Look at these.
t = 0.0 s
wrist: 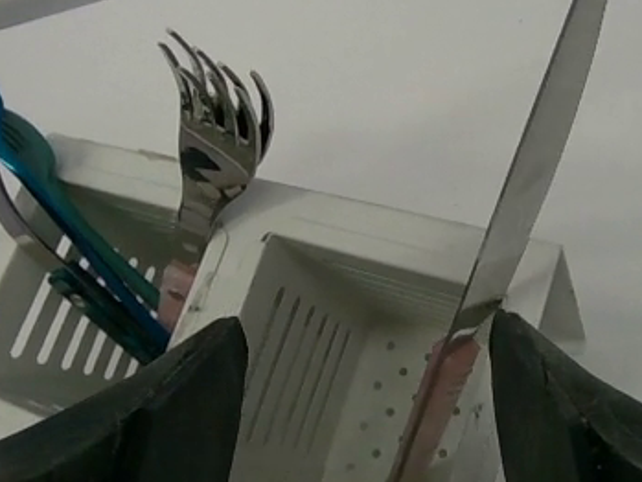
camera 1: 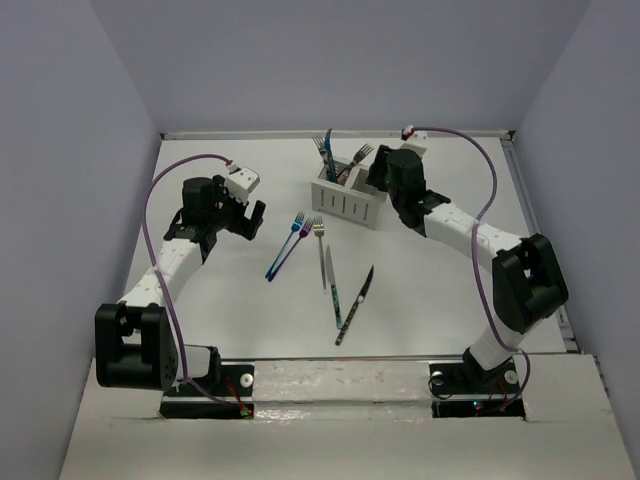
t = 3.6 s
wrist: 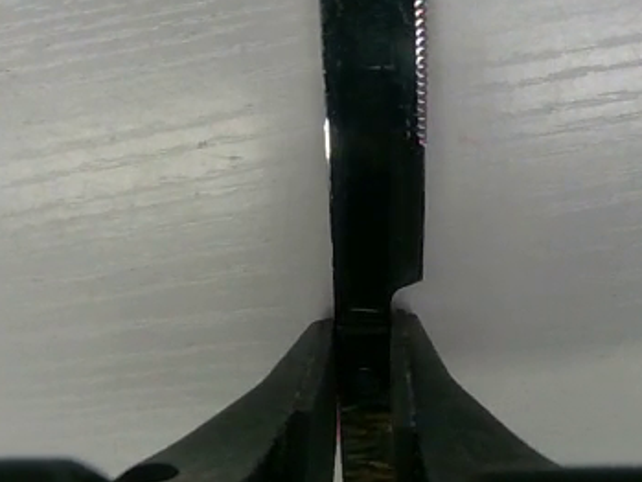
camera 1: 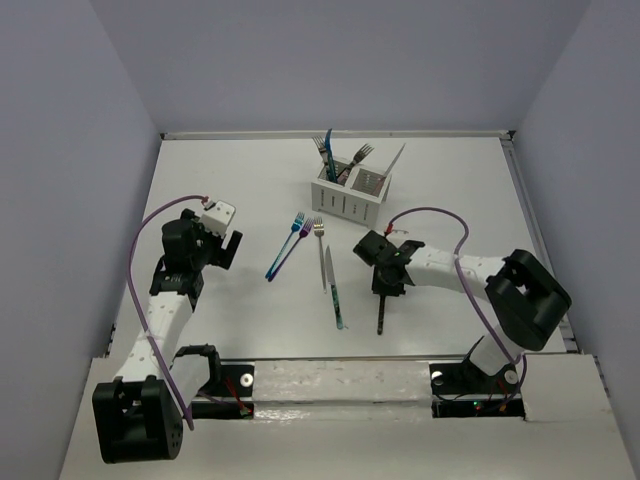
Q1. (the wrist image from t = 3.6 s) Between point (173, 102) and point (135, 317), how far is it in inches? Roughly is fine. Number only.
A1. 2

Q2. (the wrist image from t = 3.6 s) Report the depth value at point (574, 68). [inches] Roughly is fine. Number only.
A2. 5

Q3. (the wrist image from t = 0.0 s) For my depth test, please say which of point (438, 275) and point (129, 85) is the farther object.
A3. point (129, 85)

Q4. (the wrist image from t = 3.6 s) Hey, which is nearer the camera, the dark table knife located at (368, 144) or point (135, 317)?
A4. dark table knife located at (368, 144)

